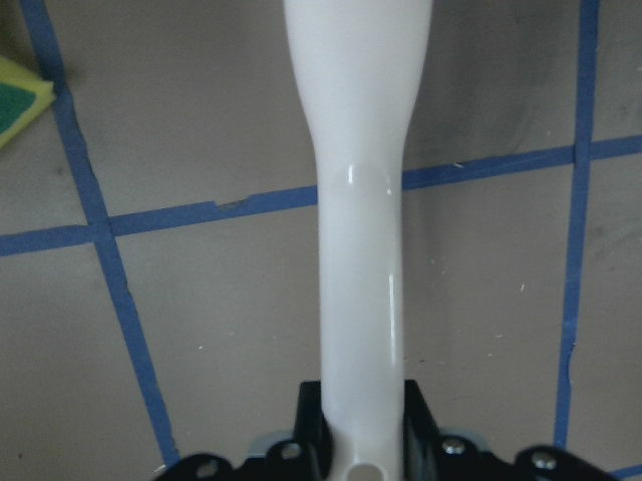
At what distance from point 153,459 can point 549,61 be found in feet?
0.986

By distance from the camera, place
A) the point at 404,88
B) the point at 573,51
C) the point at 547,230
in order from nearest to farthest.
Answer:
the point at 404,88, the point at 573,51, the point at 547,230

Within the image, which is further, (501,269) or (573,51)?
(501,269)

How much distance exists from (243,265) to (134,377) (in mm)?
87

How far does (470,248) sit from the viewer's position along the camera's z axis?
0.826 feet

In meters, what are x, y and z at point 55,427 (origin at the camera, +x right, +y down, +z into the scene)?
(-0.146, 0.101, 0.253)

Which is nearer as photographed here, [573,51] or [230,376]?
[573,51]

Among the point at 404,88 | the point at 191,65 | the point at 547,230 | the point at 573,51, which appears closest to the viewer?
the point at 404,88

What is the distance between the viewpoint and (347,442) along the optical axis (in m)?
0.126

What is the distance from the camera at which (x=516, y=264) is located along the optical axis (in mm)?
259

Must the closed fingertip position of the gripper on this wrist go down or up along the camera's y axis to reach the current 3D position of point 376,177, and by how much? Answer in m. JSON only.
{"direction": "up", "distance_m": 0.075}

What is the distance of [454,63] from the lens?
0.217m

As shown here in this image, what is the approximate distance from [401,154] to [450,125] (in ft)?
0.365

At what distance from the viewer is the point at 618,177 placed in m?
0.250

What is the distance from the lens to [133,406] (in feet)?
0.839

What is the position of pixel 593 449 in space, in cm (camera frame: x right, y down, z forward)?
(18.7, 14.3, 31.9)

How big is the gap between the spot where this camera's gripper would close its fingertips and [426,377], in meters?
0.129

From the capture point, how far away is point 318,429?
0.127 meters

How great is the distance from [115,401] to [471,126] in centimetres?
23.6

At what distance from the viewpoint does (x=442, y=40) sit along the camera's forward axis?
213mm

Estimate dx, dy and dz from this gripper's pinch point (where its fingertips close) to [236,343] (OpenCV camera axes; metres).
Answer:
(-0.059, -0.003, 0.091)

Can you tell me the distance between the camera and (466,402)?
0.289m

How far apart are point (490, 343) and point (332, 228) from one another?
18.9 cm

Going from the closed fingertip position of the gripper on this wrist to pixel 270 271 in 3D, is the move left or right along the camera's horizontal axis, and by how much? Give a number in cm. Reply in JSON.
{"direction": "left", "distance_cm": 3.9}

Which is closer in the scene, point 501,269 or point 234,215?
point 234,215

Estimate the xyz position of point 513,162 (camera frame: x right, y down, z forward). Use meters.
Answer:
(0.098, -0.041, 0.238)

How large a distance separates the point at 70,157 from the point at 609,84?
26.0 centimetres
